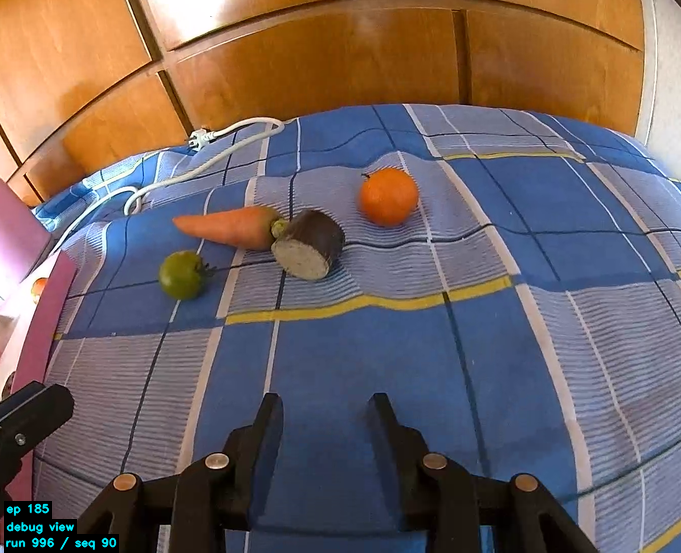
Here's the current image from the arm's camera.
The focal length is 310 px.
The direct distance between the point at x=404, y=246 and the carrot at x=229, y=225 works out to 0.119 metres.
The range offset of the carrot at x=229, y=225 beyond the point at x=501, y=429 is 0.106 metres.
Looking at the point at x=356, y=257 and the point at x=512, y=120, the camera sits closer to the point at x=356, y=257.
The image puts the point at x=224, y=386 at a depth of 0.144 metres.
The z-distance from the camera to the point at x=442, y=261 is 0.177 metres.
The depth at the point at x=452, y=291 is 0.160 metres.
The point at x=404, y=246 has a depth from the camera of 0.192 metres.
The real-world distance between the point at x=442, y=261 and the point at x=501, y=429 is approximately 0.101 metres.
